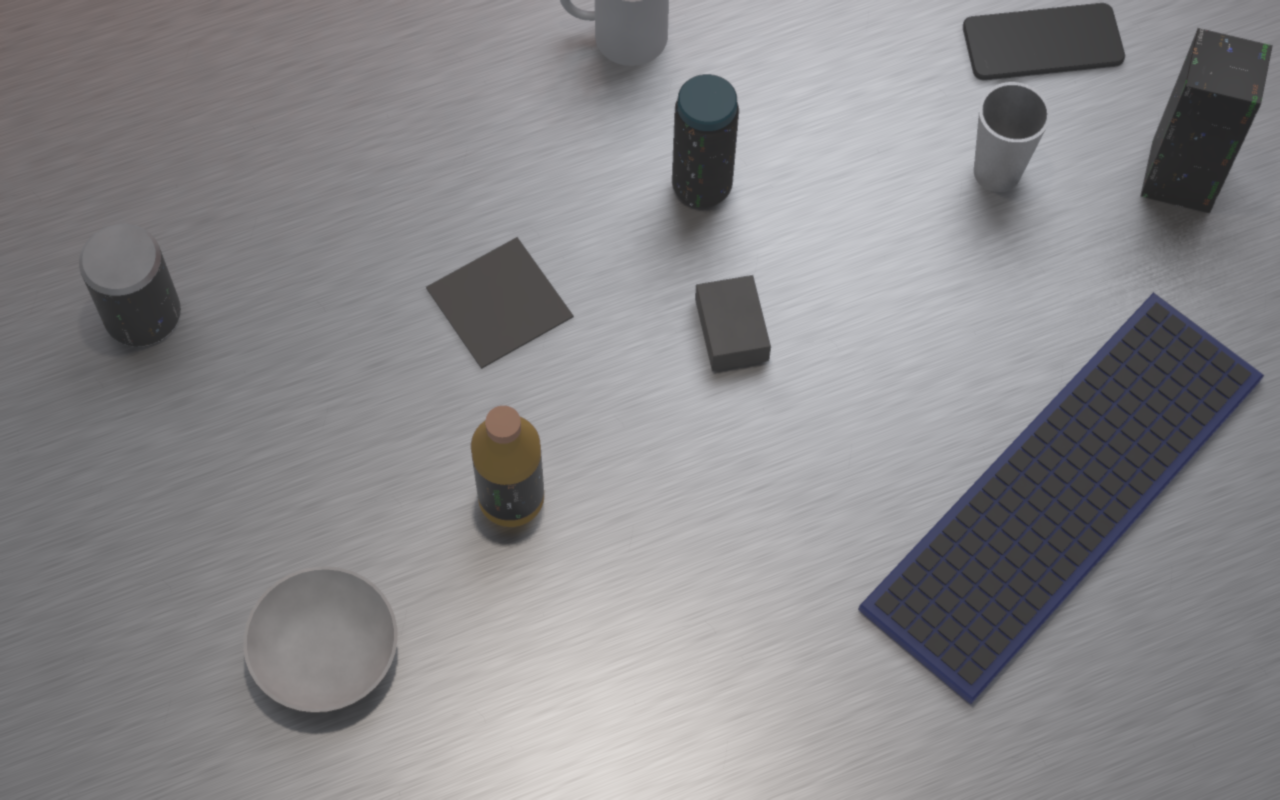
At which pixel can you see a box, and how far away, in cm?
[732,322], 206.9 cm

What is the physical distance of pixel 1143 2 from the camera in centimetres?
227.0

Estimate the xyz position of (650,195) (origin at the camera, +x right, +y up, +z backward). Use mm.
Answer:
(10, 200, -2165)

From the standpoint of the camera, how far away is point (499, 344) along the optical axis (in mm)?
2088

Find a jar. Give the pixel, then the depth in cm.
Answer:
(704, 140), 204.4 cm

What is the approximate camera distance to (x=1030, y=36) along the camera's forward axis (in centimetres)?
224.0

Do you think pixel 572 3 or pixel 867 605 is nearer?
pixel 867 605

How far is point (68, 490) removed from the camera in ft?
6.64

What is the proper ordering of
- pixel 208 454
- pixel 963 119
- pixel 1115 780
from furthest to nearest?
pixel 963 119, pixel 208 454, pixel 1115 780

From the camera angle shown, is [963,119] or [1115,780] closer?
[1115,780]

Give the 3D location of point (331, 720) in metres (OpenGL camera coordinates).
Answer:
(-0.269, -0.280, -1.930)

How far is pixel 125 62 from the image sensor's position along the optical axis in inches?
87.69

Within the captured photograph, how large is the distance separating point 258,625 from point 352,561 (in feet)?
0.35

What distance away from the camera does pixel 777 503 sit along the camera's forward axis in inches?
79.66

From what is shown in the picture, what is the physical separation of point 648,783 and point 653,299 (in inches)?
18.66

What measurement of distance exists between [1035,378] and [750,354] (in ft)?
0.89

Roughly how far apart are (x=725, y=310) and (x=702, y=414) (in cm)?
10.1

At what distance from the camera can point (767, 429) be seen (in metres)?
2.06

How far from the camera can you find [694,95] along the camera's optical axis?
203.6 cm
